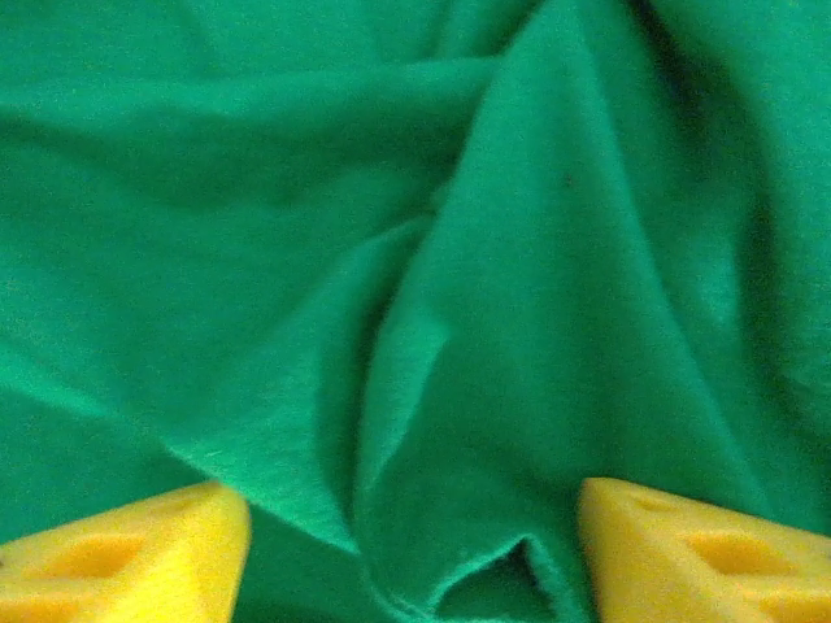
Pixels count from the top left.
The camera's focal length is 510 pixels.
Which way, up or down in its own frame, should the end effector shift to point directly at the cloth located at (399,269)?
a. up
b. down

a

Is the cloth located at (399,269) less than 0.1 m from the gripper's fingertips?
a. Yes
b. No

a

